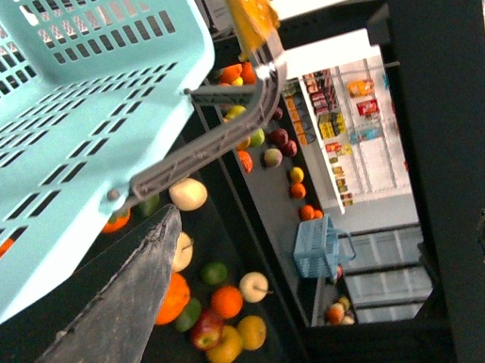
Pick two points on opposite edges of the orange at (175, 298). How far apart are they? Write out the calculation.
Actual span ~ 8.5 cm
Edges: (168, 322), (183, 278)
Span in the image = sqrt((183 - 168)**2 + (322 - 278)**2) = 46 px
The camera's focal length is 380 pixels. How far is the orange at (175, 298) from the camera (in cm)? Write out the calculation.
Depth = focal length * actual span / span in the image = 380 * 8.5 / 46 = 70.2 cm
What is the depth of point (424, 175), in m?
0.525
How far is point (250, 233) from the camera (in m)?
1.087
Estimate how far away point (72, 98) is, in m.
0.368
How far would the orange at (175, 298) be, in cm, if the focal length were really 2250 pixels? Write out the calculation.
Depth = focal length * actual span / span in the image = 2250 * 8.5 / 46 = 415.8 cm
